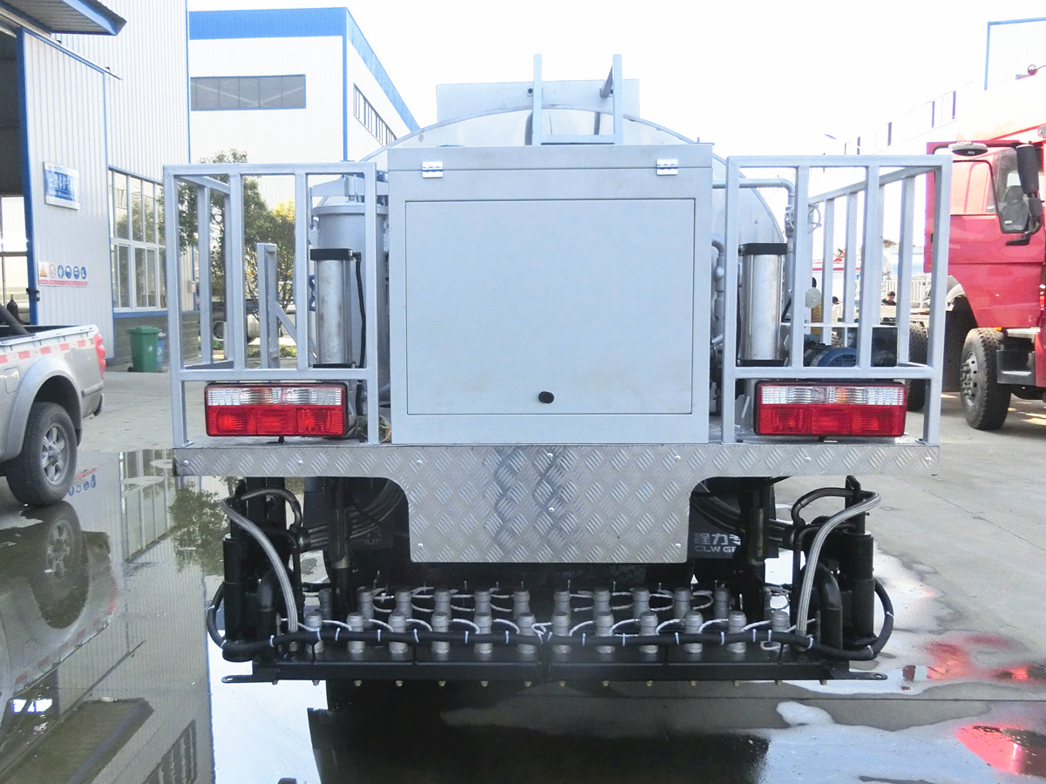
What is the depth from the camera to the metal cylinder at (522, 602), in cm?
219.1
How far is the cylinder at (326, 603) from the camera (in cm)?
220.1
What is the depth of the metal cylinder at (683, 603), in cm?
230.8
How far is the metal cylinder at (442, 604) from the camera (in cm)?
232.8
